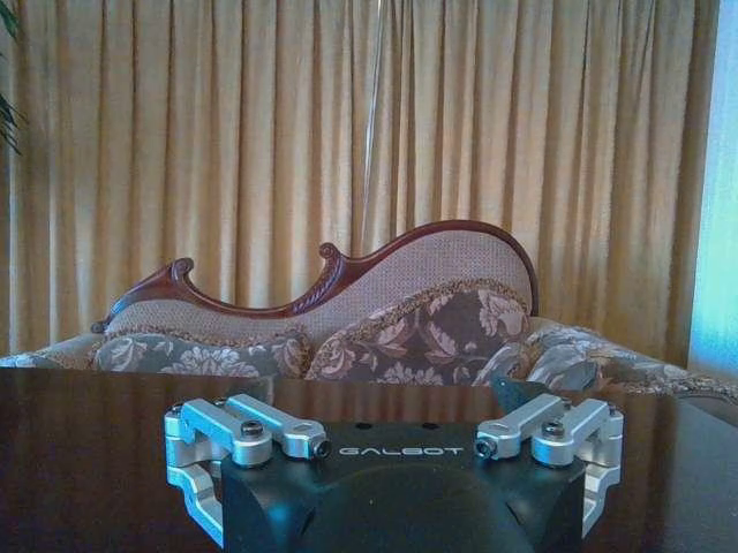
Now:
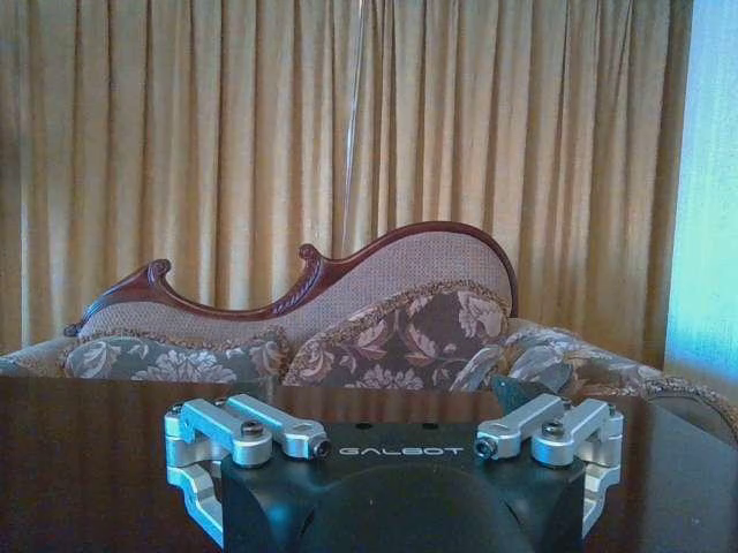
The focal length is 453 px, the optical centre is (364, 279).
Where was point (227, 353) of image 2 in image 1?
[250, 350]
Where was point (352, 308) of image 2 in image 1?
[372, 306]
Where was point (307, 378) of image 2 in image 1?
[328, 375]
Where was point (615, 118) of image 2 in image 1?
[637, 115]
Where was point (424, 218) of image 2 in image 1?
[443, 217]
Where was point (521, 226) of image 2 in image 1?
[541, 225]
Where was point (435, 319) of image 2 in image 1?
[455, 318]
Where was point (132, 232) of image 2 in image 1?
[155, 231]
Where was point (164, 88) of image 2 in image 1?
[186, 89]
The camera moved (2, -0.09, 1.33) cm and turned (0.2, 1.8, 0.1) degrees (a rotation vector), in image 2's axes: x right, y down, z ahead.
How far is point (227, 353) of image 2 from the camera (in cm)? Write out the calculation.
In image 1: (250, 350)
Lens distortion: small
Corrected for the turn = (250, 350) rotated by (-0.2, -1.8, -0.1) degrees = (235, 352)
Disparity in x = 235 − 227 = 8 px, too small to triangulate
Estimated depth ≈ 148.4 cm
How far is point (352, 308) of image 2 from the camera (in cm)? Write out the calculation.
In image 1: (372, 306)
Lens distortion: small
Corrected for the turn = (372, 306) rotated by (-0.2, -1.8, -0.1) degrees = (358, 308)
Disparity in x = 358 − 352 = 6 px, too small to triangulate
Estimated depth ≈ 163.6 cm
